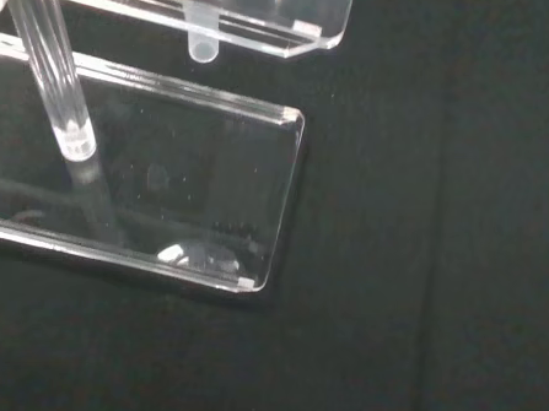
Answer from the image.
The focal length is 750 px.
The distance from the camera to point (134, 220) is 13.6 inches.
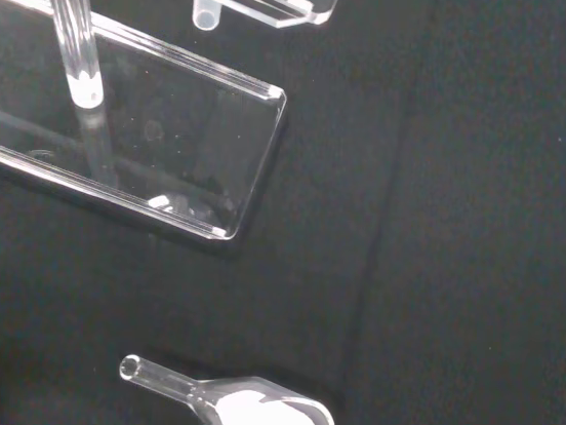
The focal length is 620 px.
The distance from the camera to point (466, 390) is 13.1 inches.
